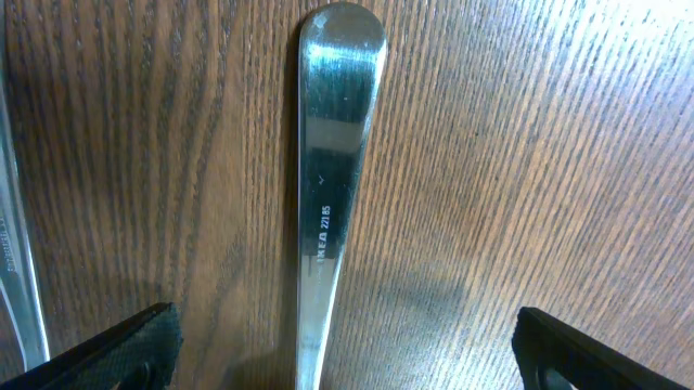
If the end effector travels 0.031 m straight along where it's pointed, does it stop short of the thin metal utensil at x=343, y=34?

no

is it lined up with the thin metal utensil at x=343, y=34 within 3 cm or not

no

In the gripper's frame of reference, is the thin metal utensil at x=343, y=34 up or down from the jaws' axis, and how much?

0.071 m up

